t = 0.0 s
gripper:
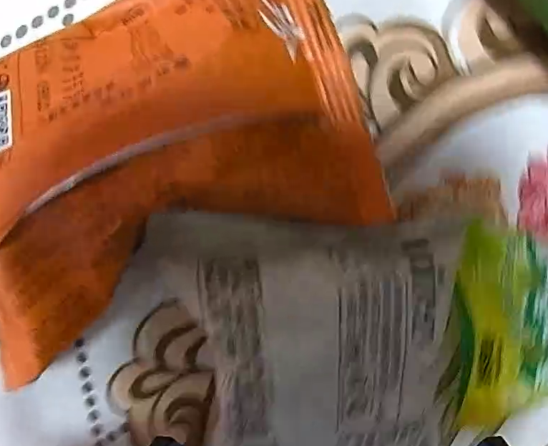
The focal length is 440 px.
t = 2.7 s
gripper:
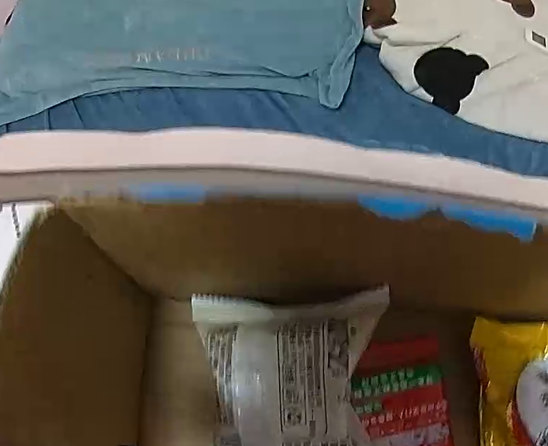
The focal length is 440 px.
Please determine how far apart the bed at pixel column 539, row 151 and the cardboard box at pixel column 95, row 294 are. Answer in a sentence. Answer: The real-world distance between the bed at pixel column 539, row 151 and the cardboard box at pixel column 95, row 294 is approximately 75.0 centimetres.
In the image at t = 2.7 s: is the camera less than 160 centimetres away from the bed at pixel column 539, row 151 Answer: Yes
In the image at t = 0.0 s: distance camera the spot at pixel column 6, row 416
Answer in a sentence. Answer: The spot at pixel column 6, row 416 sits 9.1 centimetres from the camera.
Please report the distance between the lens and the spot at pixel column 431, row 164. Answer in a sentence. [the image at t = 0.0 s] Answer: Looking through the camera, the spot at pixel column 431, row 164 is about 10.1 centimetres away.
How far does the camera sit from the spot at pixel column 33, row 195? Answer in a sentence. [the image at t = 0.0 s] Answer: The spot at pixel column 33, row 195 appears at a camera distance of 8.7 centimetres.
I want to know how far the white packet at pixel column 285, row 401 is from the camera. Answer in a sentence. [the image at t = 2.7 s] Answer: Along the camera's viewing axis, the white packet at pixel column 285, row 401 is 15.1 centimetres out.
